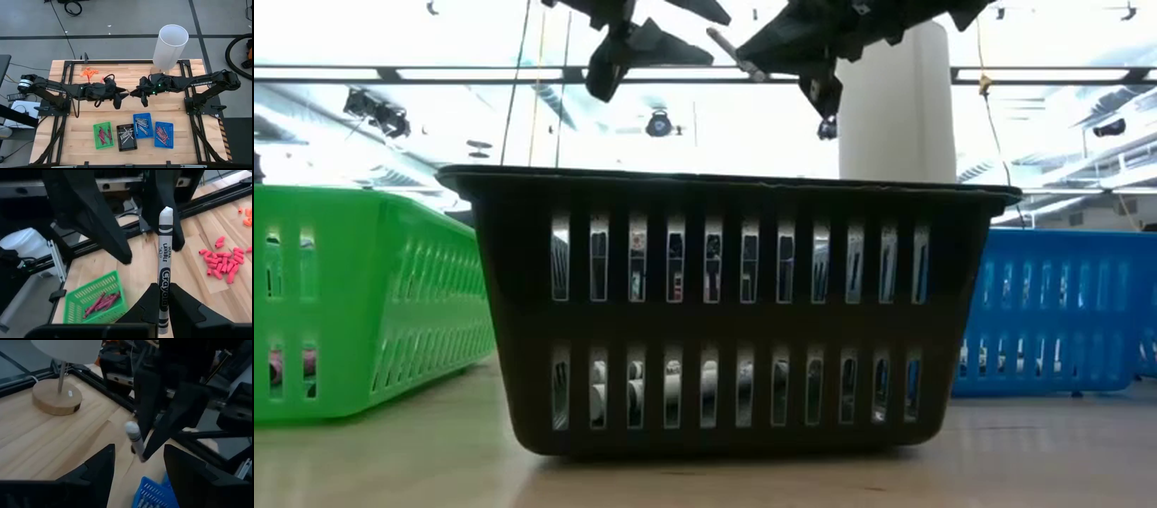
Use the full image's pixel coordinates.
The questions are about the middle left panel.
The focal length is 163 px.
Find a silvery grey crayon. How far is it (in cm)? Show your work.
Position in the image: (163, 270)
Edges: (162, 334), (166, 207)
Apparent size = sqrt((166 - 162)^2 + (334 - 207)^2) = 127 px
True size: about 8.0 cm
Distance = focal length * true size / apparent size = 163 * 8.0 / 127 = 10.3 cm
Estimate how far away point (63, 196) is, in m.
0.12
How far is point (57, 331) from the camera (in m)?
0.03
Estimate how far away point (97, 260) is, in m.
0.58
